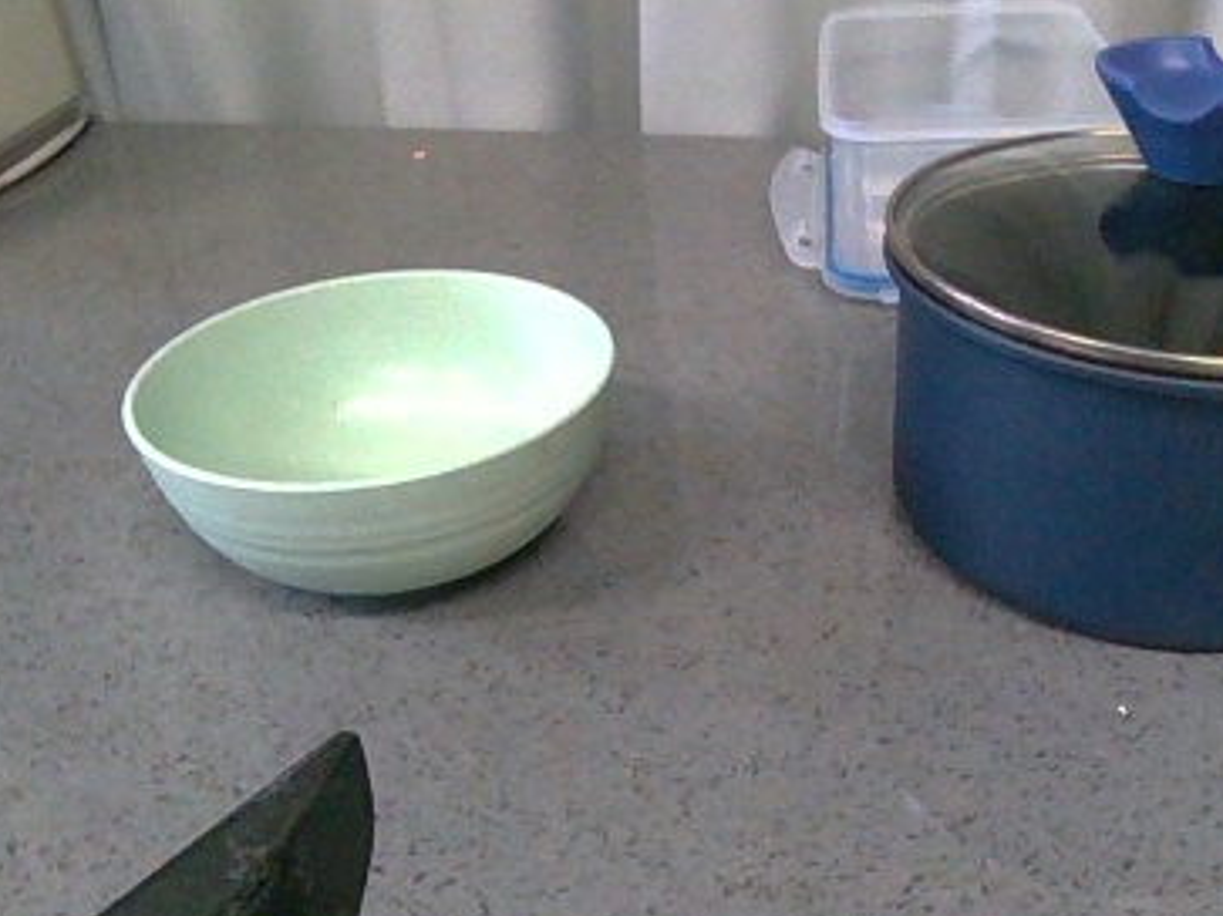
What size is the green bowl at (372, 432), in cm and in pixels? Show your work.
Real size ≈ 11.9 cm
Edges: (144, 464), (606, 406)
Apparent size = √((606 - 144)² + (464 - 406)²) = 466 px
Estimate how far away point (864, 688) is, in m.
0.348
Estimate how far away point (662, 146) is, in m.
0.745
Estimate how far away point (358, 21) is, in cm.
74.8
